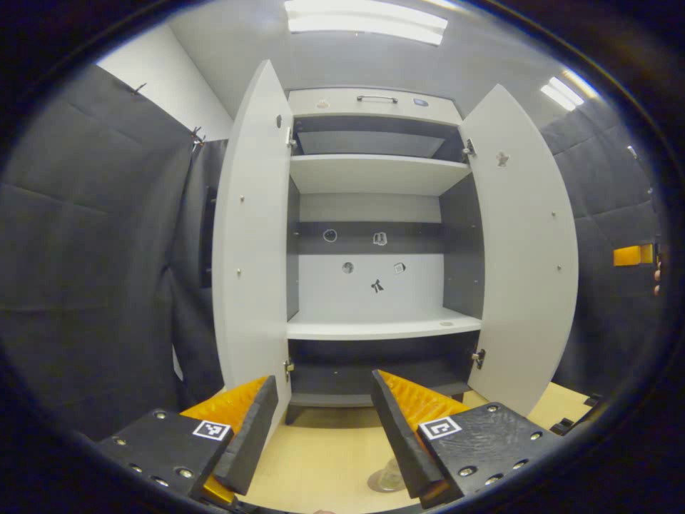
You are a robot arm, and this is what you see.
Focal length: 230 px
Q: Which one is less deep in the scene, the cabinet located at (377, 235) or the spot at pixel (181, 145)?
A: cabinet located at (377, 235)
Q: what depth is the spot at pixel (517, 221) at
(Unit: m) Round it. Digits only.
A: 0.38
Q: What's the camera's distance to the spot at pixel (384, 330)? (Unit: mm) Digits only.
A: 502
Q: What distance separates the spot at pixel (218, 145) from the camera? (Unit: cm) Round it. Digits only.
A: 110
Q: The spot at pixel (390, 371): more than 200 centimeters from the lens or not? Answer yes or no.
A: no
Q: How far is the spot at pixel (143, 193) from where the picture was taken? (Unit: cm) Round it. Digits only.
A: 70
